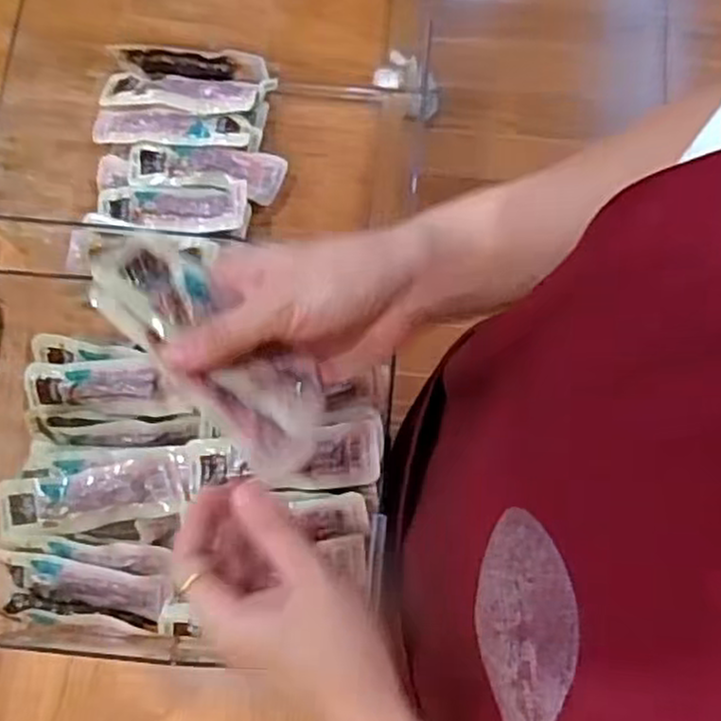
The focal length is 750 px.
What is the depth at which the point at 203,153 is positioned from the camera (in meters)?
0.596

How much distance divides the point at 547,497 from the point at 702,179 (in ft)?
0.325

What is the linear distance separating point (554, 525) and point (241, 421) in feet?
0.592

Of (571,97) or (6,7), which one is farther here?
(571,97)

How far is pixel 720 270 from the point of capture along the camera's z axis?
199 mm

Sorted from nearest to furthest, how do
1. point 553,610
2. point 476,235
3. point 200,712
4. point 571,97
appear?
point 553,610
point 476,235
point 200,712
point 571,97

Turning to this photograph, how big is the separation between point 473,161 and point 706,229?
1369mm

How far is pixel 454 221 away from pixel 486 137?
126.5 cm

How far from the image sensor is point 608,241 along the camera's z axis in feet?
0.793

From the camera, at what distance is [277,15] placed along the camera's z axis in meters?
0.674

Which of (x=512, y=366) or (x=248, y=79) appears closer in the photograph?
(x=512, y=366)

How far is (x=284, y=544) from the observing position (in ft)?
0.992

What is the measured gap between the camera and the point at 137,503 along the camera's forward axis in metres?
0.480

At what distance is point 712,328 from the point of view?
19.5 cm

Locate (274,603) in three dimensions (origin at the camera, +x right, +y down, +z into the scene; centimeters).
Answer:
(-3.4, 9.8, 29.2)

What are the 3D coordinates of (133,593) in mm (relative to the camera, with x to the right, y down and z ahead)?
(-146, 152, 471)

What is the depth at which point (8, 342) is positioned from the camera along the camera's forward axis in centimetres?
53.0

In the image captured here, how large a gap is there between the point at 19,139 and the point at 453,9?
112.9 centimetres

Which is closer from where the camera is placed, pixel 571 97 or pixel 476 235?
pixel 476 235

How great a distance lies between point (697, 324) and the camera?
0.199m

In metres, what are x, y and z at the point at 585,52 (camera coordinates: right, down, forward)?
(0.441, -0.588, 1.559)

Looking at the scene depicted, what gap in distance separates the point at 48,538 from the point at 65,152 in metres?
0.306

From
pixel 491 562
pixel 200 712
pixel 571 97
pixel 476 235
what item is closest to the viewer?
pixel 491 562
